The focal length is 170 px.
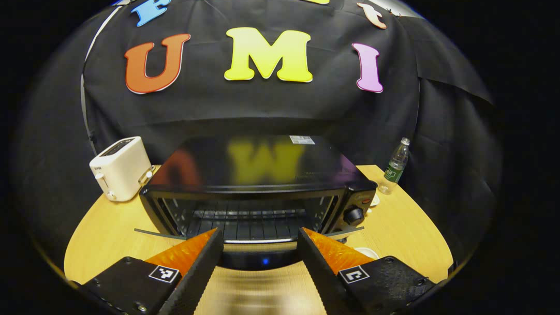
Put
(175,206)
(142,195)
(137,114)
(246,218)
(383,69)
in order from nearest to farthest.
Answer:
(142,195), (175,206), (246,218), (137,114), (383,69)

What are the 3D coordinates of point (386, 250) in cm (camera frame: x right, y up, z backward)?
(24.7, -22.4, -25.4)

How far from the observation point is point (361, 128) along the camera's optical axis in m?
0.665

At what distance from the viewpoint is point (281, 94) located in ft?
1.849

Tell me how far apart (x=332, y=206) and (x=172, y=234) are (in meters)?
0.237

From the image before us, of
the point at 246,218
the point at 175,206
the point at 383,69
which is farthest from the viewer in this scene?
the point at 383,69

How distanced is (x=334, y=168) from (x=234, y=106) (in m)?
0.464

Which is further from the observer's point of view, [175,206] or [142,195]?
[175,206]

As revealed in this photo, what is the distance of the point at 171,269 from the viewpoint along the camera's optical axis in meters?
0.055

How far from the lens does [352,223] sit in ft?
0.619

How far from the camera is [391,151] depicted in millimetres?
743

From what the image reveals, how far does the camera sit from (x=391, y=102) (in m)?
0.608

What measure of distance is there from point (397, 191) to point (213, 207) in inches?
22.33

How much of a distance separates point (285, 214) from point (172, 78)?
2.065 ft

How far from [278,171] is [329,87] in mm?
542

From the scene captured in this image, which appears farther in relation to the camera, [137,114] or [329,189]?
[137,114]

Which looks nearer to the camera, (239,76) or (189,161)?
(189,161)

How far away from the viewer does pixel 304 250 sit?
118mm

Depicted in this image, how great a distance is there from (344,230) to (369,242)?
14.5 centimetres

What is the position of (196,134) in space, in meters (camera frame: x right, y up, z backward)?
(-0.310, 0.102, -0.558)

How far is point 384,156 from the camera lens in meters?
0.748

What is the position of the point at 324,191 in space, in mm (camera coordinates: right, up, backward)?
(50, -41, -173)

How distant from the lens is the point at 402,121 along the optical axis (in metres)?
0.655
